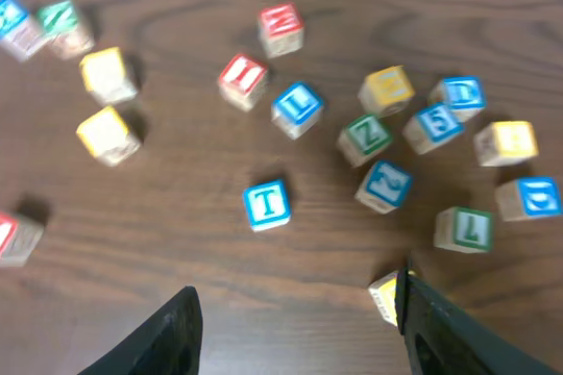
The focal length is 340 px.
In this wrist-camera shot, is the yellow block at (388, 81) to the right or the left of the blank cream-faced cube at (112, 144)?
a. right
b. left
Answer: a. right
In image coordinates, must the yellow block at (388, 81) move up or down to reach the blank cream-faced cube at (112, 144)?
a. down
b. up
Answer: a. down
